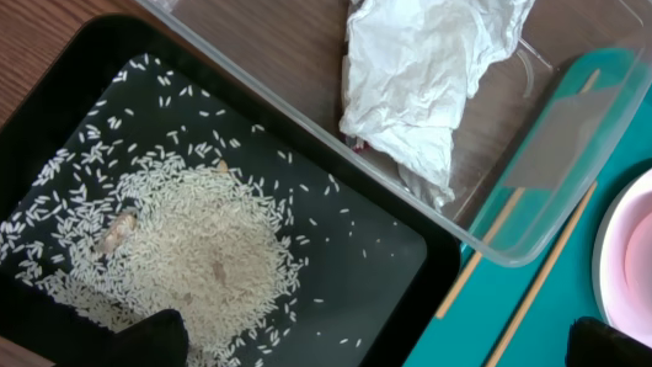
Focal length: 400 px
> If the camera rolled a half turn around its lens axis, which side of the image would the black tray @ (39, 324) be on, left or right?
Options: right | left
right
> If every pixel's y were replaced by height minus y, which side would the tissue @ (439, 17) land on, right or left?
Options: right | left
right
